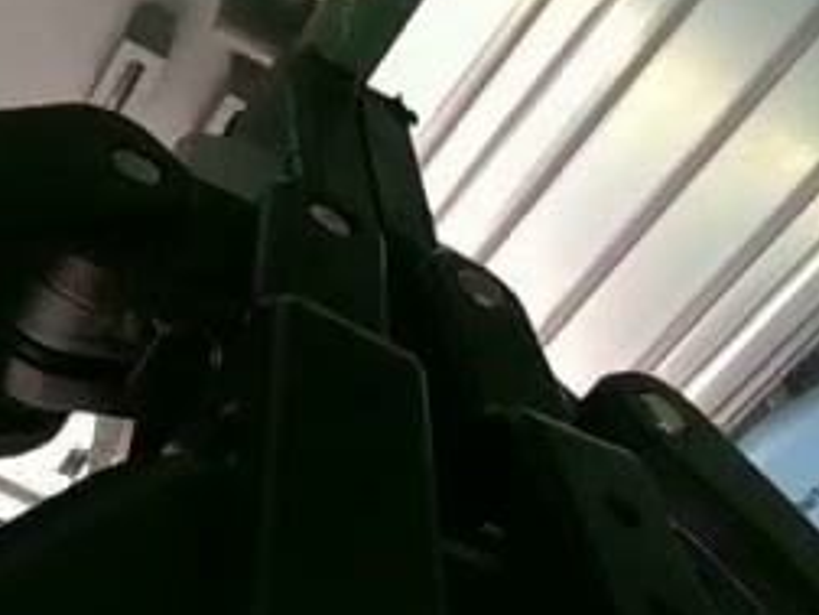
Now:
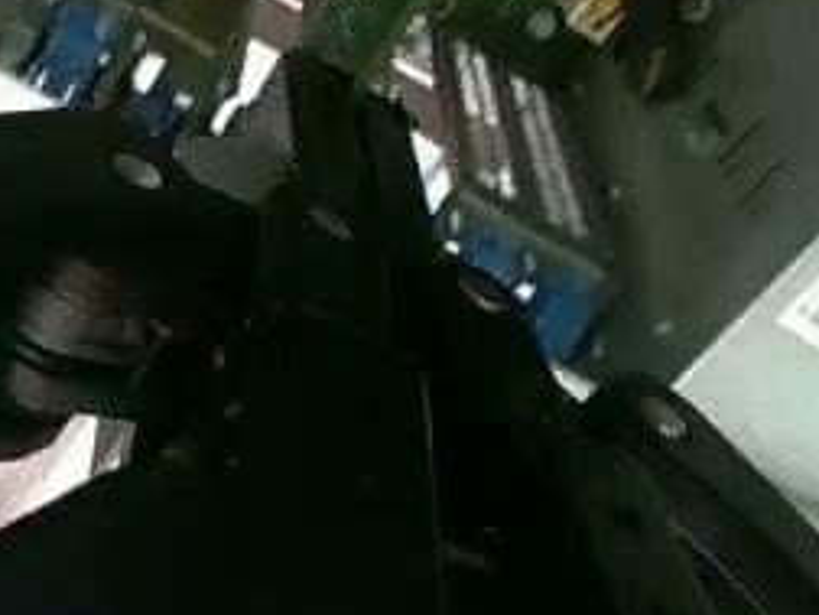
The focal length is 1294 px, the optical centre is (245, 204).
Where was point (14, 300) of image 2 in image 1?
on the gripper
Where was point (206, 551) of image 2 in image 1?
on the gripper
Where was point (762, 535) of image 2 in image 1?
on the gripper
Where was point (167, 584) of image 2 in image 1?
on the gripper
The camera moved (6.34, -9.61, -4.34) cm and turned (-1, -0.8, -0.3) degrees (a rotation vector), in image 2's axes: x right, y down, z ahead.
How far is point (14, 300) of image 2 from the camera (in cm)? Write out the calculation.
In image 1: it moves with the camera, so can't triangulate
Estimated depth ≈ 10.9 cm
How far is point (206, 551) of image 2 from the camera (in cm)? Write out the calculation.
In image 1: it moves with the camera, so can't triangulate
Estimated depth ≈ 8.2 cm
